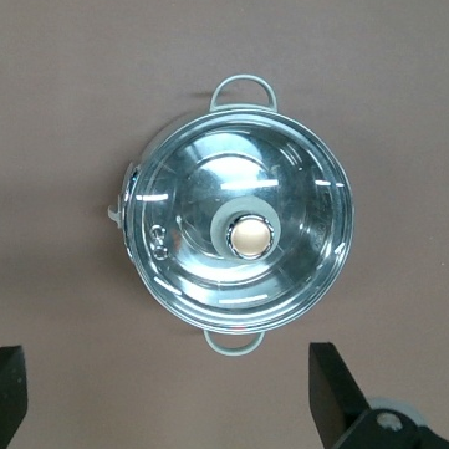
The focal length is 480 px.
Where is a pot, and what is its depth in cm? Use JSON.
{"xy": [234, 213], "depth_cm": 46.6}
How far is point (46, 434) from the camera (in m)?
0.65
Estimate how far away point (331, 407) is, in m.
0.12
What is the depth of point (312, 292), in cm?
52.3
